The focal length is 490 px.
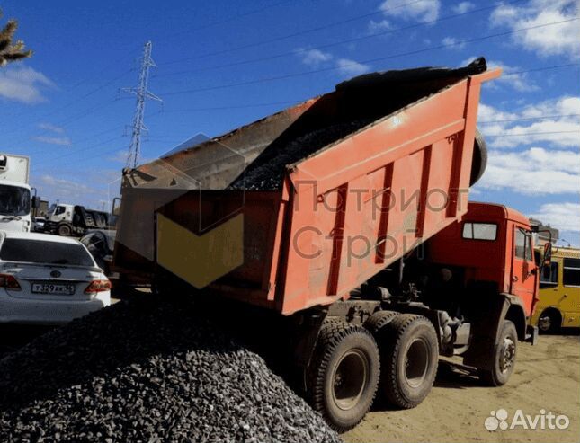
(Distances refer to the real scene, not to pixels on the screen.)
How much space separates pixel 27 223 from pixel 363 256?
10014 mm

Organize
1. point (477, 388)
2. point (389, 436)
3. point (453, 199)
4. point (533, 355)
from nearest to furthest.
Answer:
point (389, 436) → point (453, 199) → point (477, 388) → point (533, 355)

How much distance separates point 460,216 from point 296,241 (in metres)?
2.99

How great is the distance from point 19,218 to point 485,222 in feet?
34.1

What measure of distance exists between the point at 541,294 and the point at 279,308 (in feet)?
40.4

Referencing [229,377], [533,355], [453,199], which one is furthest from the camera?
[533,355]

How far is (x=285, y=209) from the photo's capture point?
160 inches

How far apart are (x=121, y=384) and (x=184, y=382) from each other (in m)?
0.50

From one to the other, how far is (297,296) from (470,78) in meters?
3.72

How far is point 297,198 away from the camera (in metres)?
4.10

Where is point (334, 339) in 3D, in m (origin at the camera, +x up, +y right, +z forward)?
(-1.15, 0.43, 4.83)

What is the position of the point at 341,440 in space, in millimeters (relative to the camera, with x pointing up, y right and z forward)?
(-1875, 438, 4211)

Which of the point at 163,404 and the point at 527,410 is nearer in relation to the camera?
the point at 163,404

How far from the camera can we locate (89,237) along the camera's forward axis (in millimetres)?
12758

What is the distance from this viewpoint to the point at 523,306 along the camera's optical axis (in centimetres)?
792

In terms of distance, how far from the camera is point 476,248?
302 inches

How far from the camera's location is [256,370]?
4348 millimetres

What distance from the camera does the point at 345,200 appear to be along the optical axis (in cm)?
463

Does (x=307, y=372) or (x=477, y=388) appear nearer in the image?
(x=307, y=372)

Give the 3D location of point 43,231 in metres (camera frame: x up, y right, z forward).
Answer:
(-0.56, -13.95, 27.89)

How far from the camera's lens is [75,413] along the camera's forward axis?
368cm

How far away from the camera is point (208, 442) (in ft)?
11.3

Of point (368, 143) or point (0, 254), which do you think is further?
point (0, 254)
